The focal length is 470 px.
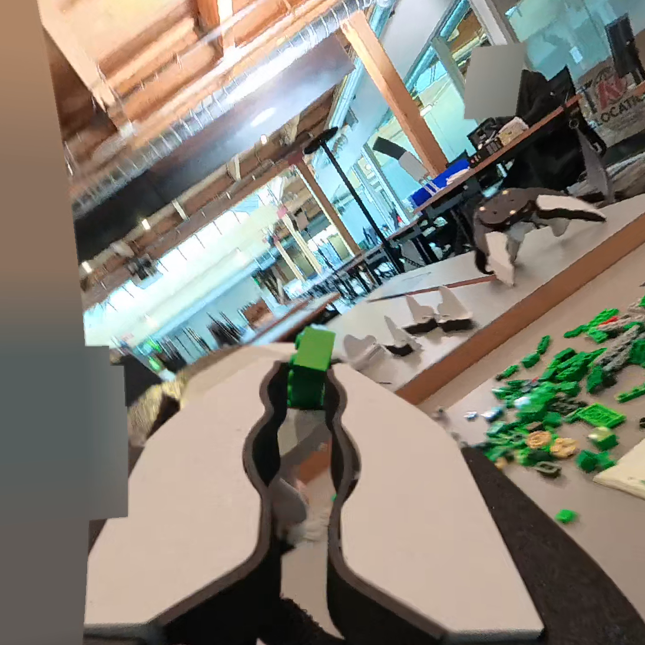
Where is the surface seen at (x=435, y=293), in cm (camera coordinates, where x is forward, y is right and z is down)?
(98.2, 22.1, -4.4)

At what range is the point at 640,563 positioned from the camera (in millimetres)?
210

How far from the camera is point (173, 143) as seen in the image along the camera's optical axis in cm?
464.5

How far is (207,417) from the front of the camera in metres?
0.099

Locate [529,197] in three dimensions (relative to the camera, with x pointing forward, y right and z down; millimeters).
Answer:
(716, 287, -162)

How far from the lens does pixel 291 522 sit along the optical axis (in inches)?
6.94

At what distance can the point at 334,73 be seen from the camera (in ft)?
17.384

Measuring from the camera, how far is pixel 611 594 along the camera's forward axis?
0.063 m

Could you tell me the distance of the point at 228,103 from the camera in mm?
4739

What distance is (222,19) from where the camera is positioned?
14.491 ft

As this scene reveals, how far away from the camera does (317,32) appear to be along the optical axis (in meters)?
4.862
